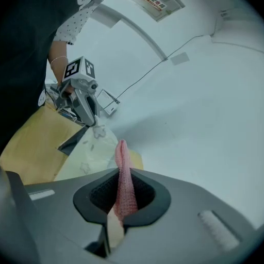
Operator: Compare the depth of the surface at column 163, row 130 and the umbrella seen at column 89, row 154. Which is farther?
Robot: The surface at column 163, row 130.
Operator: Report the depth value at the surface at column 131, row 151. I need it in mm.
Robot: 481 mm.
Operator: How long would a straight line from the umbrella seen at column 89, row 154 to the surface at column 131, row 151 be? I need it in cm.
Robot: 34.0 cm.
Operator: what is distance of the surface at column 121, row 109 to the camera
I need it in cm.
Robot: 107.2 cm.
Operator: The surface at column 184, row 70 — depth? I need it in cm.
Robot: 55.1 cm.
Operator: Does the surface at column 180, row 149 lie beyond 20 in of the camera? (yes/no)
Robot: No.
